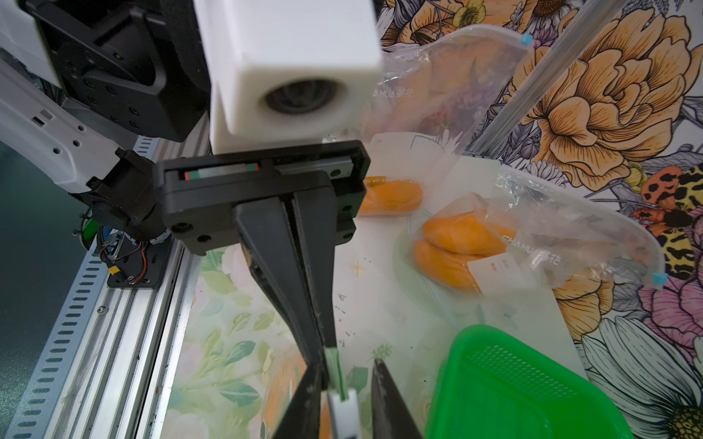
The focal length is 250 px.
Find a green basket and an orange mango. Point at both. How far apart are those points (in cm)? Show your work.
Green basket: at (506, 392), depth: about 40.1 cm
Orange mango: at (440, 264), depth: about 43.3 cm
Difference across the image: about 21.3 cm
Depth difference = 43.3 - 40.1 = 3.2 cm
Total distance = sqrt(difference across the image^2 + depth difference^2) = sqrt(21.3^2 + 3.2^2) = 21.5 cm
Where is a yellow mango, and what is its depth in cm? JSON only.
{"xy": [394, 197], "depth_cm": 46.9}
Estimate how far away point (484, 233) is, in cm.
38.5
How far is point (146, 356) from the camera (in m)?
0.348
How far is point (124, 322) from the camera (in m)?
0.361
